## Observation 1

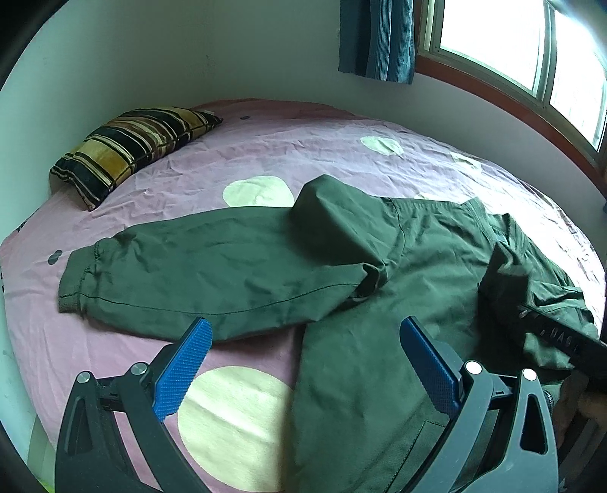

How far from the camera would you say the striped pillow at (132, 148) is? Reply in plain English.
Roughly 339mm from the viewpoint.
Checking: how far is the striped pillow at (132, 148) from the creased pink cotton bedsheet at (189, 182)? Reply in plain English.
Just about 192mm.
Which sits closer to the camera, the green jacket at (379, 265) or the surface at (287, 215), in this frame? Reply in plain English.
Going with the green jacket at (379, 265).
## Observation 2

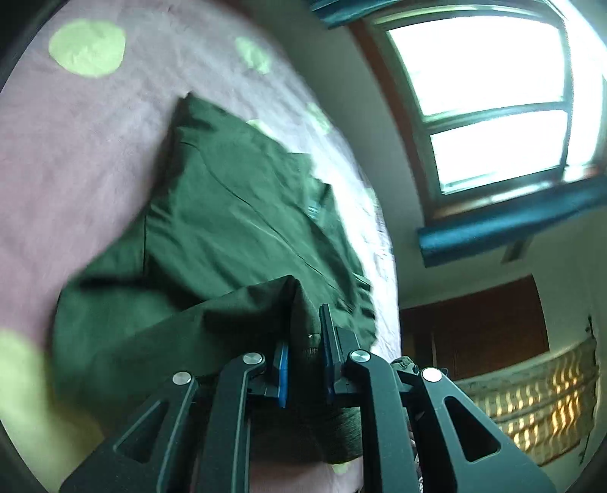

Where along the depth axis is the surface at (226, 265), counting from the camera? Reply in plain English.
162mm.
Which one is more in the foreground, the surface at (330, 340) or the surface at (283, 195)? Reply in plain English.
The surface at (330, 340) is nearer the lens.
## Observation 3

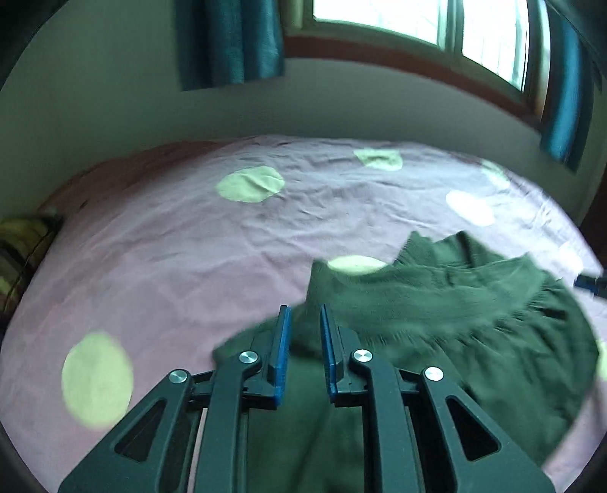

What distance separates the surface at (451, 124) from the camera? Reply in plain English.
Close to 560mm.
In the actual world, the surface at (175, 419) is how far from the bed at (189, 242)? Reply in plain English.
~249mm
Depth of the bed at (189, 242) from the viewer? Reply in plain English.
262mm or so.
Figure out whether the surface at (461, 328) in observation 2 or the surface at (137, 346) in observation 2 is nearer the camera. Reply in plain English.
The surface at (137, 346) in observation 2, it seems.
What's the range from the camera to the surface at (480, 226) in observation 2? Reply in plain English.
Roughly 1045mm.
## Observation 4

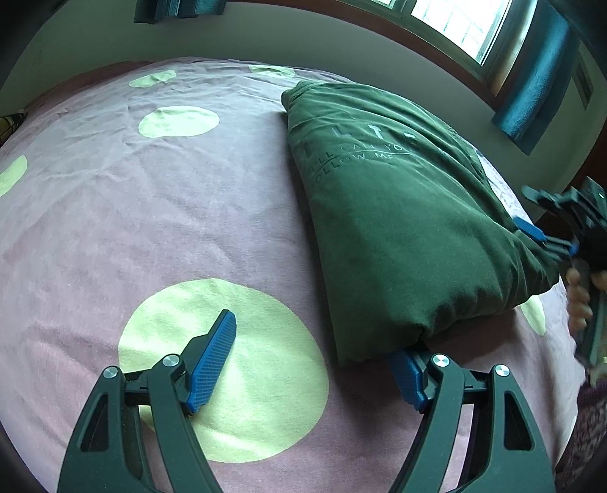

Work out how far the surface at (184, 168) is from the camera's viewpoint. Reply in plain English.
It's roughly 170mm from the lens.
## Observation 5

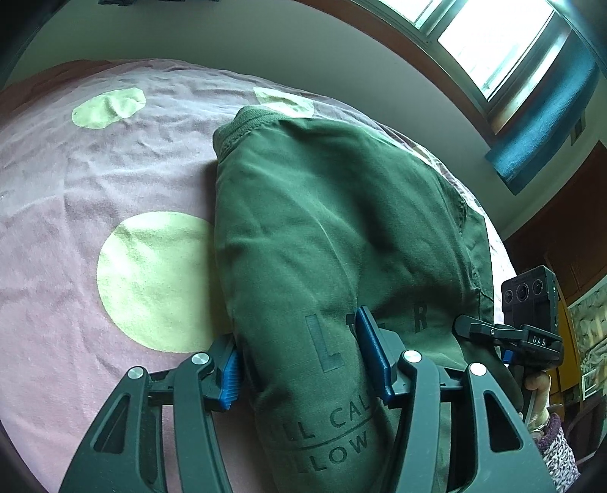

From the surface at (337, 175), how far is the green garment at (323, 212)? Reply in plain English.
My estimate is 36mm.
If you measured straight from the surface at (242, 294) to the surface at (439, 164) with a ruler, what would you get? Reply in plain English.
Close to 615mm.
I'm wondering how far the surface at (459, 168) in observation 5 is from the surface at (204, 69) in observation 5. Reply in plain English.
About 1017mm apart.
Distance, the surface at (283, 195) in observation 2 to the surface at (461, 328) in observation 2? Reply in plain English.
Roughly 2328mm in a straight line.
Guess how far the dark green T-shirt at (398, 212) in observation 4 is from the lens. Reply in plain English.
It's about 104mm away.
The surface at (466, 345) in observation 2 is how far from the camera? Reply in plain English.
It's about 1700mm away.
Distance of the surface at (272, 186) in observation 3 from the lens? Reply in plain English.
About 340mm from the camera.
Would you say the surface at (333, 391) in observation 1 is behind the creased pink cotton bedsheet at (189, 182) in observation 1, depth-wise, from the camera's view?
no
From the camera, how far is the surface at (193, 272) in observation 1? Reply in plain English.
Looks like 208mm.
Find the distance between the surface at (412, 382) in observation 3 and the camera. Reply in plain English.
Roughly 66mm.
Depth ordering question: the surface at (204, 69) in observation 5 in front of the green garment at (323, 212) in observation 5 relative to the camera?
no
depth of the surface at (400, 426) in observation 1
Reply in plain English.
Its depth is about 121mm.
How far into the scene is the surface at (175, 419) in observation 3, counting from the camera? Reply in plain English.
Roughly 45mm from the viewpoint.
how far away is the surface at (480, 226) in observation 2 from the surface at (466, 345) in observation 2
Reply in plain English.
It comes to 1331mm.
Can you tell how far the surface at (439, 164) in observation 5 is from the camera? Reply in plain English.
The camera is 504mm from the surface at (439, 164) in observation 5.
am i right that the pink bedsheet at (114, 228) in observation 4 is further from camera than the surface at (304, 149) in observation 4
no
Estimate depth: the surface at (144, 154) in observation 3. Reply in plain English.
It's about 418mm away.
